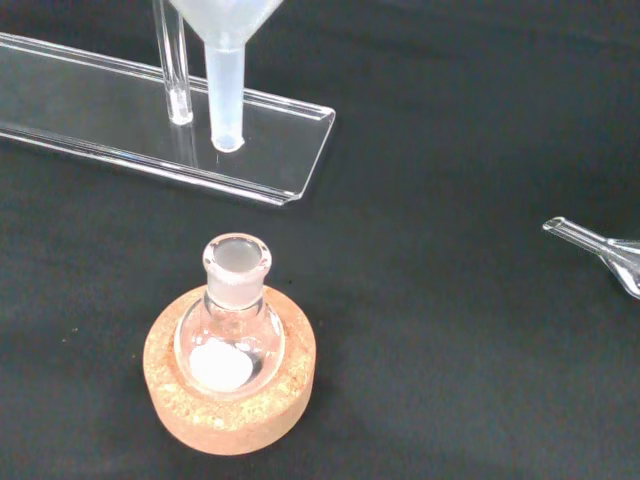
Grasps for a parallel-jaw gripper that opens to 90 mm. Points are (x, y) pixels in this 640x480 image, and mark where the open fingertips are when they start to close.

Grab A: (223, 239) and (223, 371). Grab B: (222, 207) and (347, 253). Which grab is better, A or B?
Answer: A

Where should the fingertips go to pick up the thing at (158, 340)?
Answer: [[175, 294], [289, 279]]

